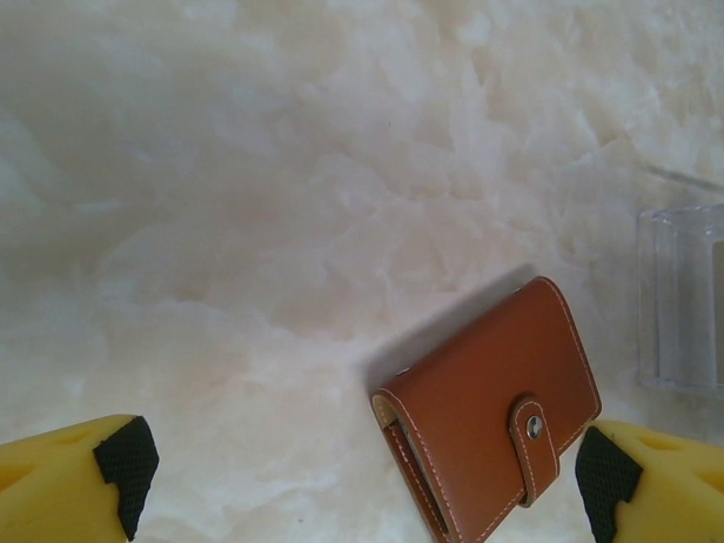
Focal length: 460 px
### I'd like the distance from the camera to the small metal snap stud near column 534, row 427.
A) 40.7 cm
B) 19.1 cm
B) 19.1 cm

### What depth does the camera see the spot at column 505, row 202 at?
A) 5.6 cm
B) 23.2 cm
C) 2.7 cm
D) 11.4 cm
B) 23.2 cm

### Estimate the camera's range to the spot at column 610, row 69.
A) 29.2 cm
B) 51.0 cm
A) 29.2 cm

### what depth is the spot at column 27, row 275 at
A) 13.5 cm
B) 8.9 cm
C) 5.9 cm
A) 13.5 cm

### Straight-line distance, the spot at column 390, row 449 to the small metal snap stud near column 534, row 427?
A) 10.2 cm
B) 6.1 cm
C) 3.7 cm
B) 6.1 cm

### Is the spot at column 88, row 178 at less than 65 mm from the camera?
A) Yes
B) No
B) No

